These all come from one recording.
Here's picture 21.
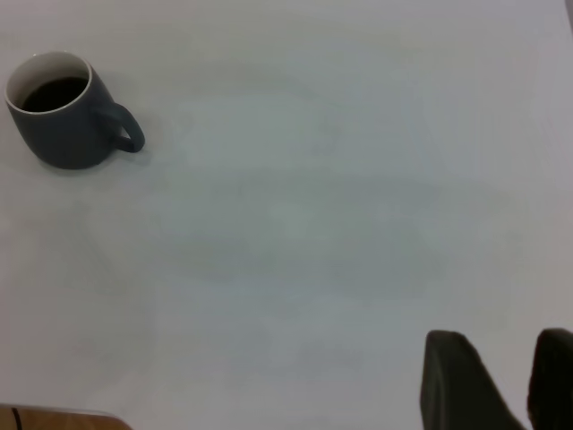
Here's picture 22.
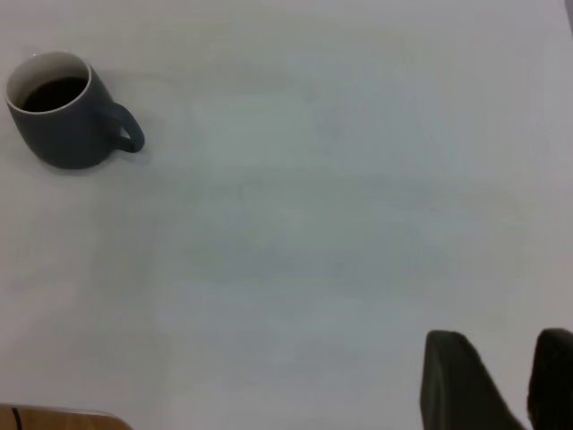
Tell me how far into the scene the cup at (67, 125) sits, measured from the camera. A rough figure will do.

20 in or so.

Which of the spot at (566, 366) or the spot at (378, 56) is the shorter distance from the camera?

Pretty sure it's the spot at (566, 366).

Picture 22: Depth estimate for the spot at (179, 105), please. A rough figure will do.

Close to 24 in.

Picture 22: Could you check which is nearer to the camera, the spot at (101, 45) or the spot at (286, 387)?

The spot at (286, 387) sits closer.

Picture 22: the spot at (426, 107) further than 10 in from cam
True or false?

true

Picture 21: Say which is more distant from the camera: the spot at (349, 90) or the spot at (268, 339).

The spot at (349, 90) sits farther back.

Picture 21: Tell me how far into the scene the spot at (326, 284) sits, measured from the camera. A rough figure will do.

Approximately 20 in.

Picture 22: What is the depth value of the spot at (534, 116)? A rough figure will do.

Roughly 24 in.

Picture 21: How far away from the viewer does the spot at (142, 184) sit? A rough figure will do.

Close to 22 in.

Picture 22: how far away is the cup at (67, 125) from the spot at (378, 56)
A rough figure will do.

It comes to 14 in.

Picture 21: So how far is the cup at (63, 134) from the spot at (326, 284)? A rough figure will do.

Best guess: 11 in.

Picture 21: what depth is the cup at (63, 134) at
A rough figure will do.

Close to 21 in.

